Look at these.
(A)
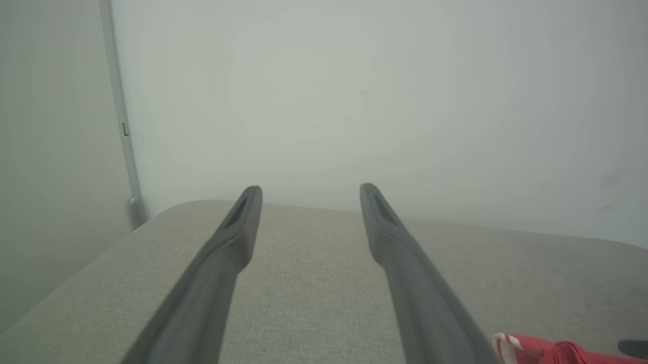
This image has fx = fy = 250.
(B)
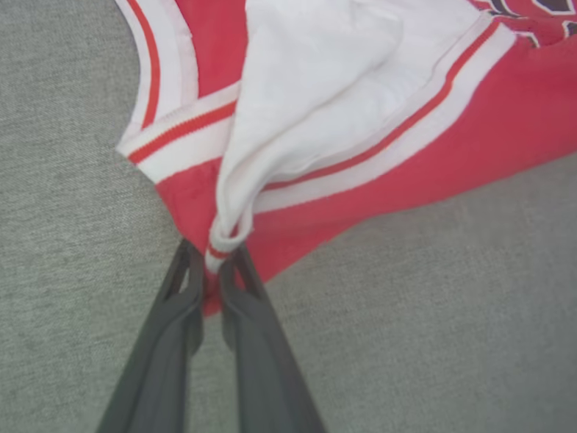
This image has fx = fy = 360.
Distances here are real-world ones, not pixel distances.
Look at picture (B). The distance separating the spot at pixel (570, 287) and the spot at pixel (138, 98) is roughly 22 centimeters.
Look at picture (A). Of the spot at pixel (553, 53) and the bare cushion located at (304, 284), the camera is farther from the spot at pixel (553, 53).
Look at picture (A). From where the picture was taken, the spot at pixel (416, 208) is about 72 centimeters away.
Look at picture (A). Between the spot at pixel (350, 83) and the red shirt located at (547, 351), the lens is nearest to the red shirt located at (547, 351).
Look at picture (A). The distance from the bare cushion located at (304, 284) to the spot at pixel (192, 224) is 25 centimeters.
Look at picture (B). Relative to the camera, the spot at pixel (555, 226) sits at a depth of 19 centimeters.
